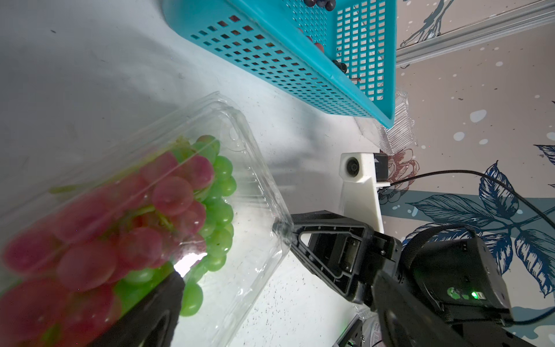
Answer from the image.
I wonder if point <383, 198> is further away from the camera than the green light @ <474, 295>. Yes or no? yes
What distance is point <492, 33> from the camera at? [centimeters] About 52.6 cm from the camera.
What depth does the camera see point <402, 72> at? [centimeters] I'd say 67.4 cm.
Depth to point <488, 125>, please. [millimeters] Approximately 510 mm.
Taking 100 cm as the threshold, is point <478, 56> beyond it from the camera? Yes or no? no
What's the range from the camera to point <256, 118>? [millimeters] Depth: 232 mm.
